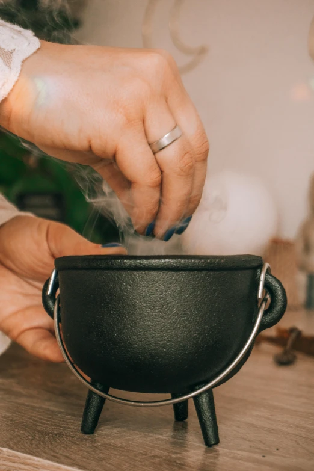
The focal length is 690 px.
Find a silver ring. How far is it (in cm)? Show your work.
Pixel: (166, 140)
Edge pixels: (151, 150), (180, 129)
Size in the image = √((180 − 151)² + (150 − 129)²) = 36 px
Actual size ≈ 2.3 cm
Distance from the camera = focal length × actual size ÷ size in the image = 690 × 2.3 ÷ 36 = 44.1 cm
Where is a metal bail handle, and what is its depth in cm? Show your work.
Pixel: (181, 397)
Edge pixels: (75, 375), (255, 335)
Size in the image = √((255 − 75)² + (375 − 335)²) = 184 px
Actual size ≈ 10.0 cm
Distance from the camera = focal length × actual size ÷ size in the image = 690 × 10.0 ÷ 184 = 37.5 cm
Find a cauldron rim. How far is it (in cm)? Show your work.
Pixel: (157, 262)
Edge pixels: (55, 262), (262, 262)
Size in the image = 262 − 55 = 207 px
Actual size ≈ 10.7 cm
Distance from the camera = focal length × actual size ÷ size in the image = 690 × 10.7 ÷ 207 = 35.7 cm
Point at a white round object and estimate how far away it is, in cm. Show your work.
Pixel: (232, 218)
Edge pixels: (184, 250), (268, 191)
Size in the image = √((268 − 184)² + (250 − 191)²) = 103 px
Actual size ≈ 7.9 cm
Distance from the camera = focal length × actual size ÷ size in the image = 690 × 7.9 ÷ 103 = 52.9 cm
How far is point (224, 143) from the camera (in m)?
0.54
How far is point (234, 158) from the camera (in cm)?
54.3
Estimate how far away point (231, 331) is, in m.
0.36
